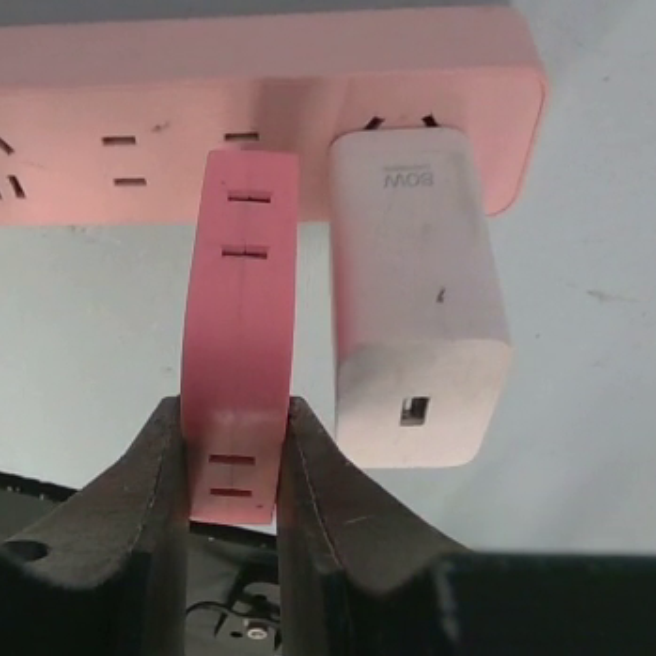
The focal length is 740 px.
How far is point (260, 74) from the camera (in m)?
0.155
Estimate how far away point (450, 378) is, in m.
0.137
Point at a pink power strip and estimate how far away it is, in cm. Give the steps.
Position in the image: (55, 123)
Edge pixels: (109, 24), (116, 222)
Size in the image = sqrt((116 - 109)**2 + (222 - 24)**2) = 198 px
Physical size ~ 4.6 cm
Depth = focal length * physical size / size in the image = 740 * 4.6 / 198 = 17.2 cm
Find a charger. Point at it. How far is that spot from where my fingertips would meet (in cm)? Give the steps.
Where the fingertips would meet: at (235, 404), depth ~ 14.9 cm
Charger: at (418, 307), depth ~ 13.5 cm
Ahead = object depth - fingertip depth = 13.5 - 14.9 = -1.4 cm
Right of the fingertips ~ 3.4 cm
Down from the fingertips ~ -1.9 cm
Straight-line distance = sqrt(ahead**2 + right**2 + down**2) = sqrt((-1.4)**2 + 3.4**2 + (-1.9)**2) = 4.1 cm
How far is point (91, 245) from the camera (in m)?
0.228
